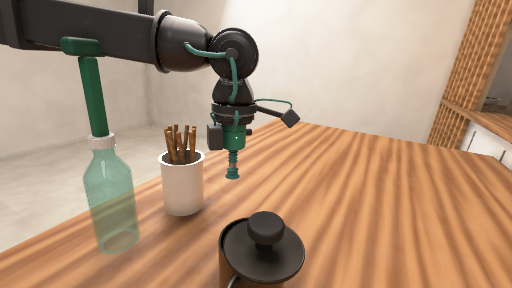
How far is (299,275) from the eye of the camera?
14.52 inches

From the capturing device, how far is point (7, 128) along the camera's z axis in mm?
2183

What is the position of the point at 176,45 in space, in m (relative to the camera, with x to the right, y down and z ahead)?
(-0.103, -0.127, 0.295)

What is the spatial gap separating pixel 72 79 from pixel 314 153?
2.94 meters

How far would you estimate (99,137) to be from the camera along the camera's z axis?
33.2 centimetres

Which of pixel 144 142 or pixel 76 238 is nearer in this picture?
pixel 76 238

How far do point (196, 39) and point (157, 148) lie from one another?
2.67 metres

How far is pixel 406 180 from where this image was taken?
0.71 meters

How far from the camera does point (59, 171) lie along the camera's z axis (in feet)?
6.81

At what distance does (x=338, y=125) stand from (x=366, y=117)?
10.43 inches

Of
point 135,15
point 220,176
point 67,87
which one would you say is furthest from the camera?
point 67,87

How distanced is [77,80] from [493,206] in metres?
3.45

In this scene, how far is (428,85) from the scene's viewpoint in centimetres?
189.3

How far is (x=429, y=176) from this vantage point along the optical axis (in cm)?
75.0

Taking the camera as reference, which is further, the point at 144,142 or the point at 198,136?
the point at 198,136

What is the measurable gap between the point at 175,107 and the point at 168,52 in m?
3.18

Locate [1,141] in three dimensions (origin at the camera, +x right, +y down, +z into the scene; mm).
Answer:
(-2409, -24, 2166)

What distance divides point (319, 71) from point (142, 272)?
7.388ft

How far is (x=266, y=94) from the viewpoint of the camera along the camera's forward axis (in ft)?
8.46

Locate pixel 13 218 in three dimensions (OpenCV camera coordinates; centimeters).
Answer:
(-157.4, 48.3, 148.4)

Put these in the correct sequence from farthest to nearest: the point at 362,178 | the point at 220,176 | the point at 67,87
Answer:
1. the point at 67,87
2. the point at 362,178
3. the point at 220,176

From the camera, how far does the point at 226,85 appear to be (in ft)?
1.03

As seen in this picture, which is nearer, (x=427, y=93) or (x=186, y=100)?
(x=427, y=93)
